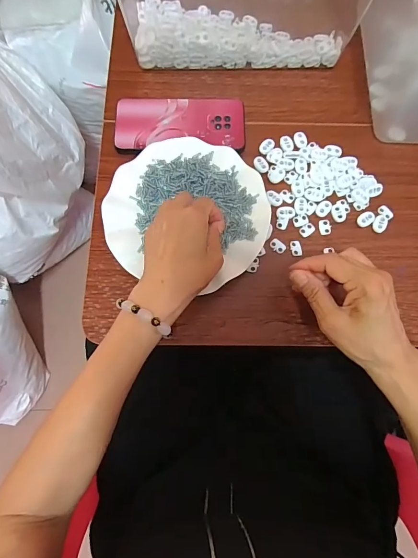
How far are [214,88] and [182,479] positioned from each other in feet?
1.745

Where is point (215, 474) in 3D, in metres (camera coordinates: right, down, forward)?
(0.009, 0.267, 0.464)

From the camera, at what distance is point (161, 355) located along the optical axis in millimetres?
495

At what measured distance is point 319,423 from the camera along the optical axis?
48.0 centimetres

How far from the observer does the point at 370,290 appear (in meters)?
0.287

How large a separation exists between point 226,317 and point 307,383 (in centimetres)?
20.7

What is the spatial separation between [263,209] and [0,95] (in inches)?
19.39

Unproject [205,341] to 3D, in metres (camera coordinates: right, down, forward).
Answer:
(-0.003, 0.069, 0.374)

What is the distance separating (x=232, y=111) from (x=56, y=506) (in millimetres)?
461

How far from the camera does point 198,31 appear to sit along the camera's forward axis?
0.435 m

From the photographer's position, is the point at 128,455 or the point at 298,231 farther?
the point at 128,455

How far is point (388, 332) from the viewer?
0.291 meters

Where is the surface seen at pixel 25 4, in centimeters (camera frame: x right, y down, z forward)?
(-37.2, -55.6, 68.5)

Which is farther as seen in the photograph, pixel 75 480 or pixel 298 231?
pixel 298 231

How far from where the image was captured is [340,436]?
0.466 metres

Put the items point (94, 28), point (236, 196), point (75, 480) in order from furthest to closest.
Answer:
point (94, 28) → point (236, 196) → point (75, 480)

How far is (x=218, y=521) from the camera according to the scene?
438 mm

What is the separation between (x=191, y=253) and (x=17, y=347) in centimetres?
59.6

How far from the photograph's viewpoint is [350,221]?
40.9 centimetres

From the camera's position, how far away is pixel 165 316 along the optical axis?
30.4 centimetres

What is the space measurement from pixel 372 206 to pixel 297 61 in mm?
225

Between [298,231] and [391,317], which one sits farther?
[298,231]

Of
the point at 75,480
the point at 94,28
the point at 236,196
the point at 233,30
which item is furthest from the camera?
the point at 94,28
